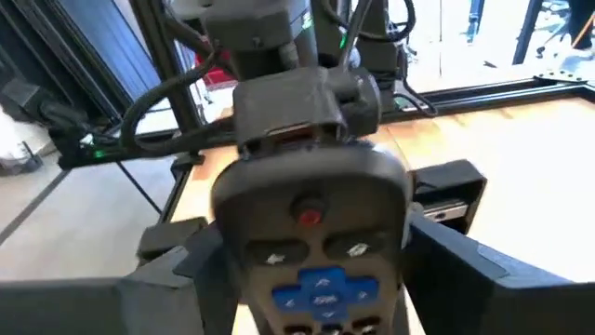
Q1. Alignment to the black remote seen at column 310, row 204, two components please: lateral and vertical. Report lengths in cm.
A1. 0.8cm left, 2.6cm up

